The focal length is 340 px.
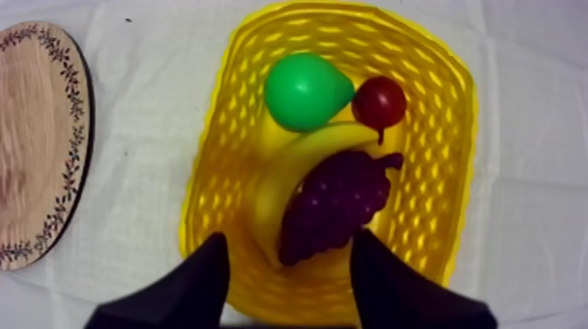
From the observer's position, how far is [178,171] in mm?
306

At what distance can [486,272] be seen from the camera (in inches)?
12.30

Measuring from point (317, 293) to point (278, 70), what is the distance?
0.179 metres

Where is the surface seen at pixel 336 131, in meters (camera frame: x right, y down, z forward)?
(0.028, -0.029, 0.285)

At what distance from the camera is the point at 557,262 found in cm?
31.9

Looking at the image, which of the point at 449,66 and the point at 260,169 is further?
the point at 260,169

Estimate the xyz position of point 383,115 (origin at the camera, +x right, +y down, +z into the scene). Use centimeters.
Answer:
(6.9, -4.4, 28.6)

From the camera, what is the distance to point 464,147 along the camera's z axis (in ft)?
0.744

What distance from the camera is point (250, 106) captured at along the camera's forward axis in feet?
0.912

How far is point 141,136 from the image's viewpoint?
12.07 inches

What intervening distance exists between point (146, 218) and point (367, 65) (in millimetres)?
252

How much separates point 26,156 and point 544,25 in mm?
676

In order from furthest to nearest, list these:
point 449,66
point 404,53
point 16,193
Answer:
point 16,193
point 404,53
point 449,66

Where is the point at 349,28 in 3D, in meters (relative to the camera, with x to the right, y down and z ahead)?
(0.036, -0.108, 0.249)

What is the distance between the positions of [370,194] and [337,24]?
136 millimetres

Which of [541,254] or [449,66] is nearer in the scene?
[449,66]

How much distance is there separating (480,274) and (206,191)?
0.285 meters

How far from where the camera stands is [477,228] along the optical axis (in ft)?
1.039

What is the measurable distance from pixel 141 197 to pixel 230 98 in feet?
0.477

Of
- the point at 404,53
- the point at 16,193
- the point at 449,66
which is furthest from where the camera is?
the point at 16,193

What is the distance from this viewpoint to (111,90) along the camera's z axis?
1.015ft

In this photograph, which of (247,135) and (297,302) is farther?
(247,135)

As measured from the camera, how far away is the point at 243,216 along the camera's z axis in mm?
276
